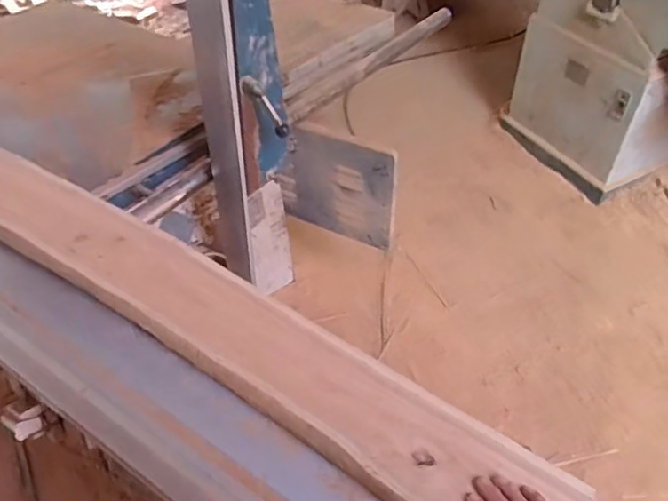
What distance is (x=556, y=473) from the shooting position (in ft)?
2.084

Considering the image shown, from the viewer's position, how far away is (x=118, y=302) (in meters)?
0.916

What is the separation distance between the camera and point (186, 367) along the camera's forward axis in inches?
33.71

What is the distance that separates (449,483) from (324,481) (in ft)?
0.557

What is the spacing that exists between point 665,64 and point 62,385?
1.990 m

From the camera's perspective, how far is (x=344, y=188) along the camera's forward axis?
1.701 meters

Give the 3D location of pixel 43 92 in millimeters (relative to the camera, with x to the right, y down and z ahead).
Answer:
(-735, -387, 1506)

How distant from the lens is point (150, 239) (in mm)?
1007

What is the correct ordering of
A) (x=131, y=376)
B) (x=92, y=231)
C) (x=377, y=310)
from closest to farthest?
(x=131, y=376) < (x=92, y=231) < (x=377, y=310)

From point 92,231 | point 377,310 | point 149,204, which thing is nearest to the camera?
point 92,231

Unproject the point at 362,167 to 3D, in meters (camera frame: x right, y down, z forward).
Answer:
(0.086, -0.227, 1.609)

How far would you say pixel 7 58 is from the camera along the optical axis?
1.688 metres

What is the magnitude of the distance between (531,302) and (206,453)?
59.23 inches

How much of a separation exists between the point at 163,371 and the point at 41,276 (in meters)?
0.347

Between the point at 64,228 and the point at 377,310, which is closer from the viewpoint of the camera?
the point at 64,228

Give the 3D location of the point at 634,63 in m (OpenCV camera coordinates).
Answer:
(0.978, -0.594, 1.826)

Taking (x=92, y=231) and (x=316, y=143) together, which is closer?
(x=92, y=231)

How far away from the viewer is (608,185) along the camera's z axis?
2.159 m

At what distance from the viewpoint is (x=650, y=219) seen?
2044 mm

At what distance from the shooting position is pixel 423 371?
5.987ft

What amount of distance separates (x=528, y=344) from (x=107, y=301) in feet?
4.722

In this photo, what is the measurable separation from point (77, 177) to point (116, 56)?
0.540 m
